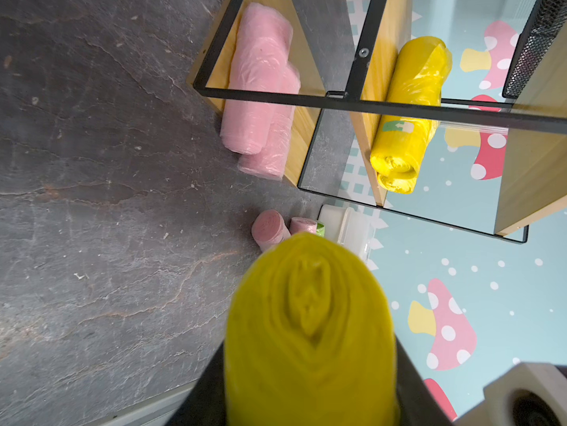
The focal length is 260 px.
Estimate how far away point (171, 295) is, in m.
0.29
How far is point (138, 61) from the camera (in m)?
0.22
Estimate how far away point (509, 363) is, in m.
0.61
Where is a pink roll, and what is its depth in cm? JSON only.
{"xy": [270, 232], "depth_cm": 39.9}
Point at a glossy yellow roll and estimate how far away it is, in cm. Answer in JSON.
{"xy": [310, 340], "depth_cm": 6.4}
